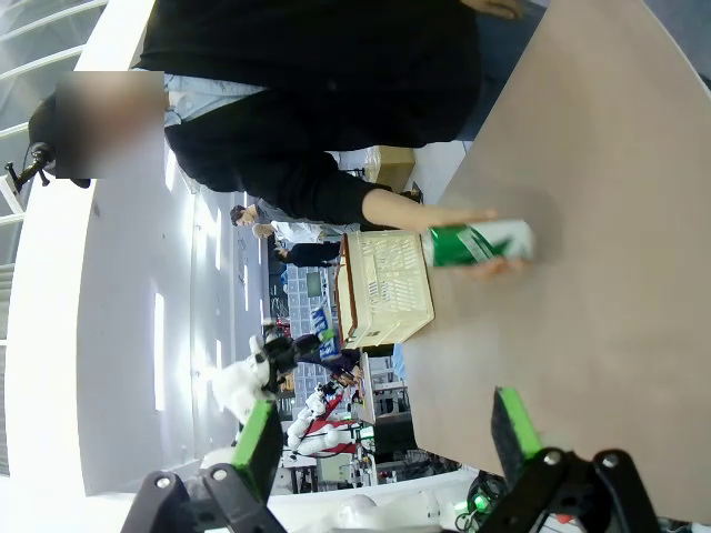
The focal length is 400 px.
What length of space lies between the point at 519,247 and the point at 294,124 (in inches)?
16.79

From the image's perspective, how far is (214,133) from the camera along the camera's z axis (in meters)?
0.654

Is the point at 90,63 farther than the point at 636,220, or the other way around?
the point at 90,63

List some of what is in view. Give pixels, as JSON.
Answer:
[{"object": "green can", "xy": [474, 242]}]

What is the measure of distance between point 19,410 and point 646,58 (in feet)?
8.912

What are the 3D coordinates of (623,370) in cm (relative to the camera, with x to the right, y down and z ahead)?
(31.9, 10.5, 37.4)

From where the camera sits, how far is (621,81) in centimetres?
31.8

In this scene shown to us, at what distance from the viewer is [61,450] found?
1681 millimetres

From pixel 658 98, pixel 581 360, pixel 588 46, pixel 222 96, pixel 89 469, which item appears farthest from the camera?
pixel 89 469

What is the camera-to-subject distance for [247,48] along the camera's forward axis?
0.554m

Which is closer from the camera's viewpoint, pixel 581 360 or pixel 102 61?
pixel 581 360

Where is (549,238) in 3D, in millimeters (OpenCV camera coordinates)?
(299, -59, 533)

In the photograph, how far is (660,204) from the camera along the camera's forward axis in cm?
30.1

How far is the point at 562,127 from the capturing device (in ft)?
1.489

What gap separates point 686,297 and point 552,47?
13.92 inches

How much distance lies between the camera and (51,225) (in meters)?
1.984

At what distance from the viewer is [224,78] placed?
587 mm

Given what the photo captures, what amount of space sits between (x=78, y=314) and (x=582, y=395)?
2.371 m
